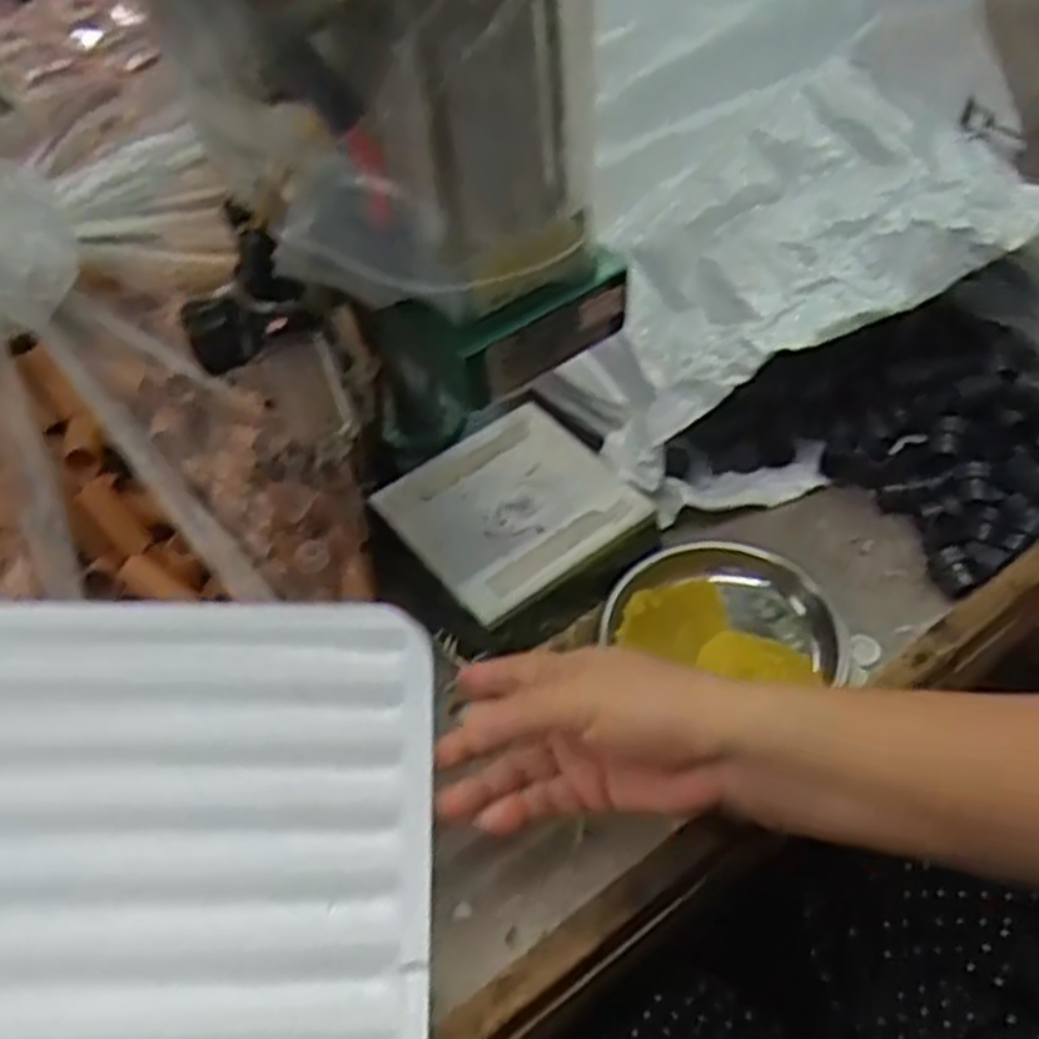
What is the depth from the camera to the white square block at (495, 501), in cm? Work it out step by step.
Opposite edges: (425, 567), (605, 461)
True size across the line of sight ≈ 12.2 cm
Apparent size = √((605 − 425)² + (567 − 461)²) = 209 px
Focal length ≈ 990 px
Distance = focal length × true size / apparent size = 990 × 12.2 / 209 = 57.8 cm
